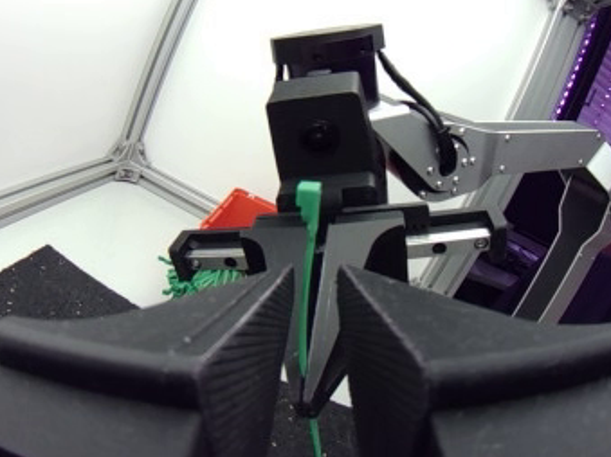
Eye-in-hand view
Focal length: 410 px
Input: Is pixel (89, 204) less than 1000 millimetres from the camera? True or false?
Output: true
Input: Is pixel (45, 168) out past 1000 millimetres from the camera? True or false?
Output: false
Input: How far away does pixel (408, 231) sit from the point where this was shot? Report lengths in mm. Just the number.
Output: 181
